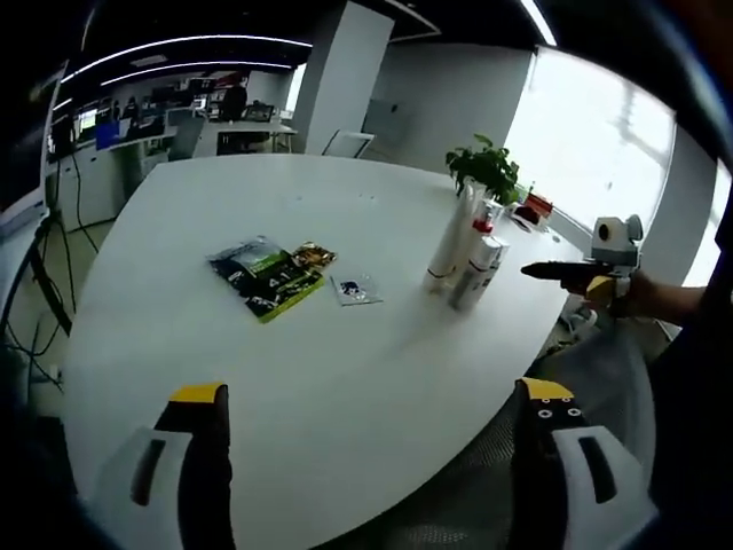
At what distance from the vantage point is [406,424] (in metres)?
0.205

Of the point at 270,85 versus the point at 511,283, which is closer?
the point at 511,283

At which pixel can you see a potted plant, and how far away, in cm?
(487, 166), 91.1 cm

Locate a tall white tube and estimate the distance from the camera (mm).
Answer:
(447, 238), 343 mm

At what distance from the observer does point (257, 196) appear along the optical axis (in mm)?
532

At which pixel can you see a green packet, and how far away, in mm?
(267, 277), 318 mm

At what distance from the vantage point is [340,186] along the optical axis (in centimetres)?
73.7

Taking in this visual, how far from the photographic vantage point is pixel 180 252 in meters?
0.305

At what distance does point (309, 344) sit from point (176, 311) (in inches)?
7.00

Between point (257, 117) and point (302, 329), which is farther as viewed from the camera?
point (257, 117)

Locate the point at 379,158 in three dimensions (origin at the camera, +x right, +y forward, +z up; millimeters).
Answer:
(124, 3413, 1765)

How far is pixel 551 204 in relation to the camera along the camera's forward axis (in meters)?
1.343

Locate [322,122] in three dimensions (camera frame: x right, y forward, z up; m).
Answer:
(-0.589, 2.449, 1.820)

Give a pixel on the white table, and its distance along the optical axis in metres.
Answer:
(229, 378), 0.192 metres

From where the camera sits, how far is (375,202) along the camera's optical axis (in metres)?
0.685

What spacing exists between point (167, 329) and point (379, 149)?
3745 millimetres

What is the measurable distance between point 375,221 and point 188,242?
410mm

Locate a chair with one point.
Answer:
[458, 504]

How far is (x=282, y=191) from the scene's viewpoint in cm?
59.2

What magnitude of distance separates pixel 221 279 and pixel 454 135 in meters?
2.989

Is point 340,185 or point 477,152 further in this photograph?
point 477,152

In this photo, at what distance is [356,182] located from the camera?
0.820 m

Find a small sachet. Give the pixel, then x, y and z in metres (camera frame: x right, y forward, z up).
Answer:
(355, 289), at (-0.023, 0.352, -0.022)
